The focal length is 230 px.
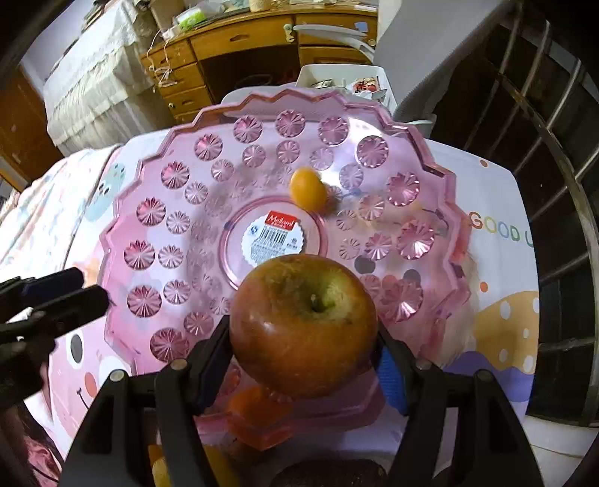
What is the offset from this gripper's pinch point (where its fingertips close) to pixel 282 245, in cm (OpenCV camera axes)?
(-1.6, -4.7, 6.1)

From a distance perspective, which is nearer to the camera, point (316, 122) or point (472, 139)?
point (316, 122)

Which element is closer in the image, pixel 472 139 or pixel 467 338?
pixel 467 338

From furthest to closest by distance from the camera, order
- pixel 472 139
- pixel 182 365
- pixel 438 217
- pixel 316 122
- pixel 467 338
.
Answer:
pixel 472 139, pixel 316 122, pixel 467 338, pixel 438 217, pixel 182 365

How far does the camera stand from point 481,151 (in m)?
0.420

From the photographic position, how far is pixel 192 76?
0.778 m

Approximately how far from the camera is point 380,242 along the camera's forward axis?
6.36 inches

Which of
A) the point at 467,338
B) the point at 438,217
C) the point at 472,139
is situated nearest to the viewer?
the point at 438,217

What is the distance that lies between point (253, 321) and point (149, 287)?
0.125m

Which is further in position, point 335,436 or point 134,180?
point 134,180

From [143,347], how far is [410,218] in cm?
20.3

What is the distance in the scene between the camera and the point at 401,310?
0.121 metres

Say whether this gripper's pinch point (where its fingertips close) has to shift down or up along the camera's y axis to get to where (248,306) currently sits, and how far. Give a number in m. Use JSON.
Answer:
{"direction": "up", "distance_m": 0.018}

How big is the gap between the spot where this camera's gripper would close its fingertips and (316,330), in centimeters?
5.6

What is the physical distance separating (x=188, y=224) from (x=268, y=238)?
78 millimetres

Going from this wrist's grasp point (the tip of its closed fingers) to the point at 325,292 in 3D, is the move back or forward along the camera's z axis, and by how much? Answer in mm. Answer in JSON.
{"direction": "back", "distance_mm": 40}

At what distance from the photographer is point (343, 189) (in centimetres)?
19.1

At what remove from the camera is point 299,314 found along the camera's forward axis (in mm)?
80

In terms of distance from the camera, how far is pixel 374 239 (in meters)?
0.166

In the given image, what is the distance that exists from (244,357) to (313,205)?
135 millimetres

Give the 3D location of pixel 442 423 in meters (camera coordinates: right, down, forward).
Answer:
(0.041, 0.047, 0.043)

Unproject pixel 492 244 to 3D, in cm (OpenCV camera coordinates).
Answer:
(19.6, -1.4, 17.2)

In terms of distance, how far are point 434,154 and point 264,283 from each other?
0.254 m

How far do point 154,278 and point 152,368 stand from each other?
0.078 m

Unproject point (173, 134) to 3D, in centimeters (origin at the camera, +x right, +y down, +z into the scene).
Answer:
(-12.5, -12.1, 17.6)

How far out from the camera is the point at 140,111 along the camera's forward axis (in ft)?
2.867

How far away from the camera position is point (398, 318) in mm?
118
